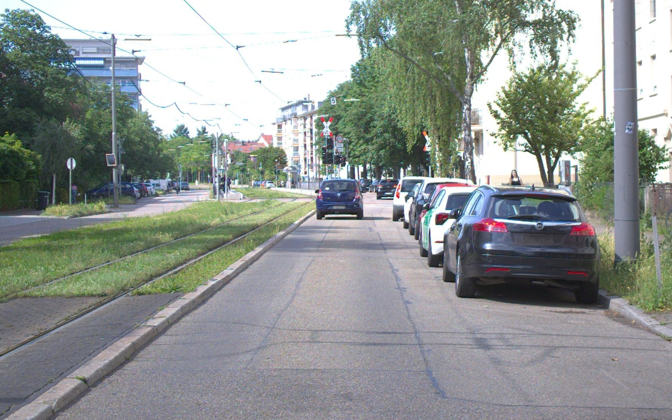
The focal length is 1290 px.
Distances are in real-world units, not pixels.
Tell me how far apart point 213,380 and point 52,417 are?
1910mm

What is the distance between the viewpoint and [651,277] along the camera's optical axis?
1648 centimetres

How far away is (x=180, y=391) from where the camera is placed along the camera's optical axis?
30.5 feet

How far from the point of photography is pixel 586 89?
61.2m

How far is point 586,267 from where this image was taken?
626 inches

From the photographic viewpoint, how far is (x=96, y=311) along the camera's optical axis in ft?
47.5

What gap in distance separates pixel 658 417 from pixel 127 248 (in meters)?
18.1

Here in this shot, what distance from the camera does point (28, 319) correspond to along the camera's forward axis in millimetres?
13554

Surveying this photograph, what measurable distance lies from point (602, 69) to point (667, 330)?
56.3 meters

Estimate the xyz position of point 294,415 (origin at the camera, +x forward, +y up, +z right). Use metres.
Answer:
(8.42, -1.32, -0.27)

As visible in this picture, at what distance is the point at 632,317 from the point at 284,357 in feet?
18.6

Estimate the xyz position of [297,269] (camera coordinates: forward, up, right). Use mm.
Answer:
(20547, -934, -617)

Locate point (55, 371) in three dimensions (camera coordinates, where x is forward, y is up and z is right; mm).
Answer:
(9913, -1227, -2149)

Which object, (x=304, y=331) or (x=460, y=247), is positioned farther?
(x=460, y=247)

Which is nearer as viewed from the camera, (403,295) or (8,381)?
(8,381)

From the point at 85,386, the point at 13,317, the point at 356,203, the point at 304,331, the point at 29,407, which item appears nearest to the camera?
the point at 29,407

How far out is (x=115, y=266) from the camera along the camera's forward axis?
66.6 feet

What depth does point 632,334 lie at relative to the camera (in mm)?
13336

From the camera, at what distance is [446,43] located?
47373 mm

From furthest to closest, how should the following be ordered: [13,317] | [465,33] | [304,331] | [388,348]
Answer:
[465,33] → [13,317] → [304,331] → [388,348]

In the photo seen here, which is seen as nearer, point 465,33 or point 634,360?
point 634,360

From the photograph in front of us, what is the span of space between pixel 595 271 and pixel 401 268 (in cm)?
592

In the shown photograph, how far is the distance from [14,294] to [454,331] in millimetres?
5955
